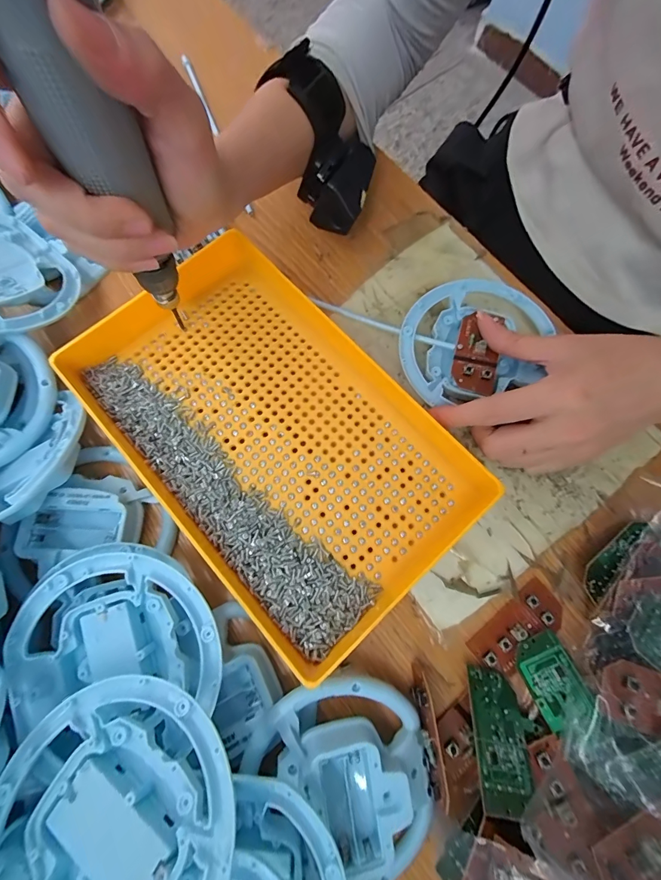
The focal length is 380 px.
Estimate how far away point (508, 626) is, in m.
0.223
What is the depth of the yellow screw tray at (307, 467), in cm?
23.8
